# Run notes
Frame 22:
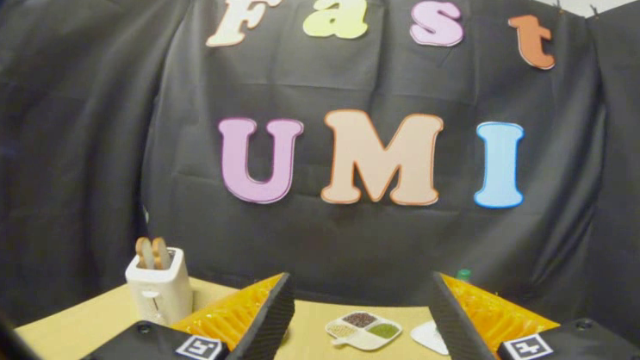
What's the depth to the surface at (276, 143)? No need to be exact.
about 89 cm
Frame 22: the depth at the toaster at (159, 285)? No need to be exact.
about 52 cm
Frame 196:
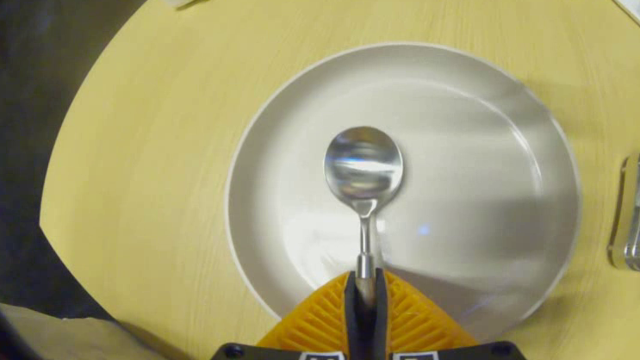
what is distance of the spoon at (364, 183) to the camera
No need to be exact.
about 17 cm
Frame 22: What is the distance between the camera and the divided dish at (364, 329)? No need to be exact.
about 59 cm
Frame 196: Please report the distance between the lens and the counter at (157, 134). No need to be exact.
about 27 cm
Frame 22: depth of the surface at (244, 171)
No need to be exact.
about 91 cm
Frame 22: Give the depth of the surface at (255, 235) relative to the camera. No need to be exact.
about 90 cm
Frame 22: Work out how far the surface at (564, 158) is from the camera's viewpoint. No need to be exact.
about 64 cm
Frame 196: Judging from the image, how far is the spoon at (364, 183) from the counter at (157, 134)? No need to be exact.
about 24 cm
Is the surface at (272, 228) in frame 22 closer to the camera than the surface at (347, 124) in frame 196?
no
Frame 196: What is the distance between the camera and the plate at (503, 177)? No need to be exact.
about 15 cm
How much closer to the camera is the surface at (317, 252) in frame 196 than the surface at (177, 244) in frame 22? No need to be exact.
81 cm
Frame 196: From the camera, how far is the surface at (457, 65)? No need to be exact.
about 16 cm
